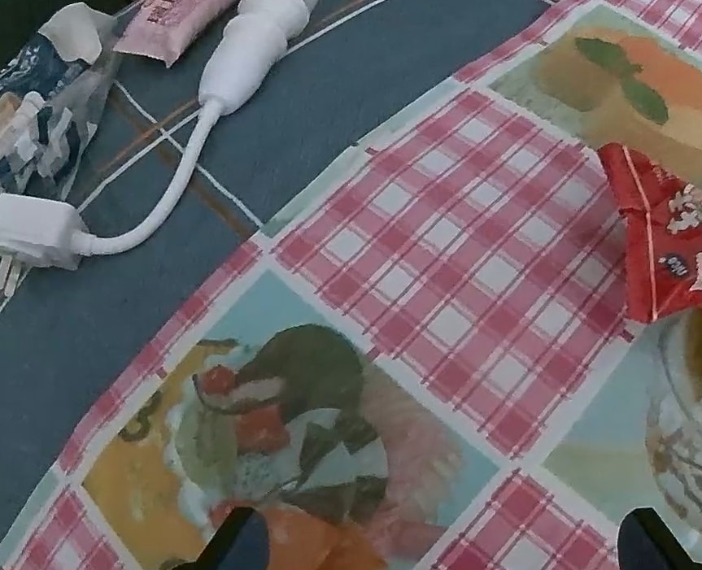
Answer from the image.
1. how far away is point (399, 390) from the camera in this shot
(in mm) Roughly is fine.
164 mm.
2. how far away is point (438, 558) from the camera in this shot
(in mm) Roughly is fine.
137 mm.
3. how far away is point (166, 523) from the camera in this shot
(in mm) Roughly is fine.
156 mm.
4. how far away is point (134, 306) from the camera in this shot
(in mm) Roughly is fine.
199 mm.
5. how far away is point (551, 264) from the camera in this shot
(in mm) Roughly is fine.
176 mm.
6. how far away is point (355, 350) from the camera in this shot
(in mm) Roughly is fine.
173 mm.
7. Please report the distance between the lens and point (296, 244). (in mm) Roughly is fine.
It's roughly 198 mm from the lens.
